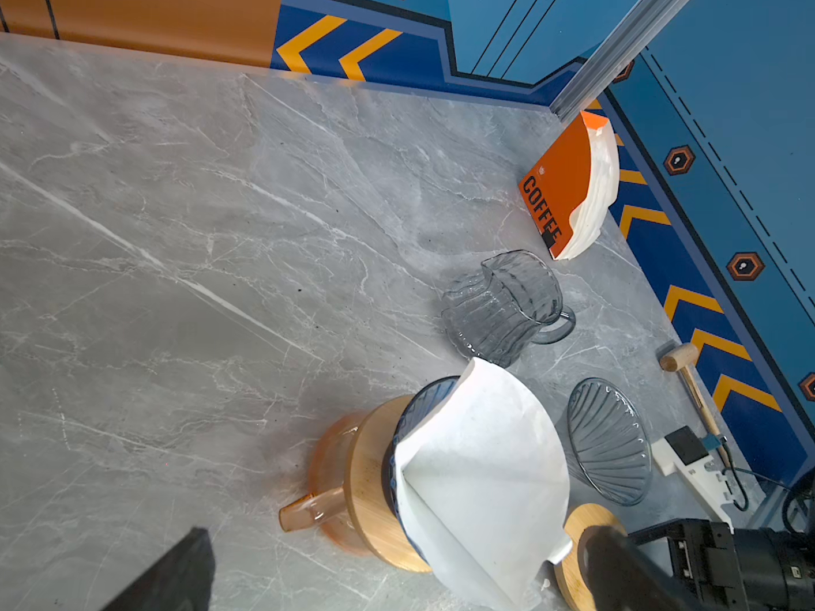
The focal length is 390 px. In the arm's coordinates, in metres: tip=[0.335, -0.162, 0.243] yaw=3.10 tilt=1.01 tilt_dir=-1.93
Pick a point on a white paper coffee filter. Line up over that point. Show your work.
White paper coffee filter: pixel (482, 487)
Going straight down, the gripper lands at: (258, 544)
Error right in the picture ≈ 0.104 m
Error up in the picture ≈ 0.027 m
Picture right, in the arm's axes = (cos(yaw), sin(yaw)) = (cos(3.10), sin(3.10)) = (-0.999, 0.042)
Picture up, in the arm's axes = (-sin(yaw), cos(yaw)) = (-0.042, -0.999)
Move = error right × picture right + error up × picture up = 0.104 × (-0.999, 0.042) + 0.027 × (-0.042, -0.999) = (-0.105, -0.023) m
New position = tip + move = (0.335, -0.162) + (-0.105, -0.023) = (0.230, -0.185) m
Distance to move = √((-0.105)² + (-0.023)²) = 0.107 m
Lined up to begin with (within 0.02 m)? 0.107 ≥ 0.02, so no
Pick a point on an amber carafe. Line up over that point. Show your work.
Amber carafe: pixel (326, 463)
Going straight down, the gripper lands at: (258, 544)
Error right in the picture ≈ 0.041 m
Error up in the picture ≈ 0.052 m
Picture right, in the arm's axes = (cos(yaw), sin(yaw)) = (cos(3.10), sin(3.10)) = (-0.999, 0.042)
Picture up, in the arm's axes = (-sin(yaw), cos(yaw)) = (-0.042, -0.999)
Move = error right × picture right + error up × picture up = 0.041 × (-0.999, 0.042) + 0.052 × (-0.042, -0.999) = (-0.043, -0.050) m
New position = tip + move = (0.335, -0.162) + (-0.043, -0.050) = (0.292, -0.212) m
Distance to move = √((-0.043)² + (-0.050)²) = 0.066 m
Lined up to begin with (within 0.02 m)? 0.066 ≥ 0.02, so no
